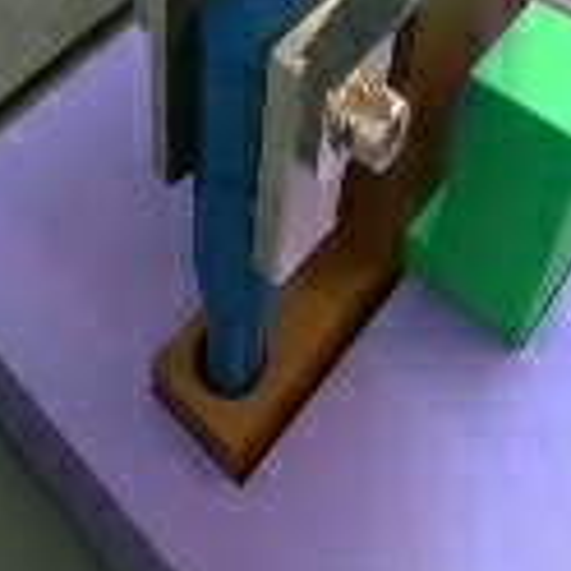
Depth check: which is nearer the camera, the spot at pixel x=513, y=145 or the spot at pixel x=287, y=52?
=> the spot at pixel x=287, y=52
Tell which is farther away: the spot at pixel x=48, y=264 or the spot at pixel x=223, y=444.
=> the spot at pixel x=48, y=264
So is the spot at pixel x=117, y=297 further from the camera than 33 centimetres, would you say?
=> nope
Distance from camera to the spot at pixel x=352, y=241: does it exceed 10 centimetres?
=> yep
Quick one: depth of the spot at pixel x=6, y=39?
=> 32.9 centimetres
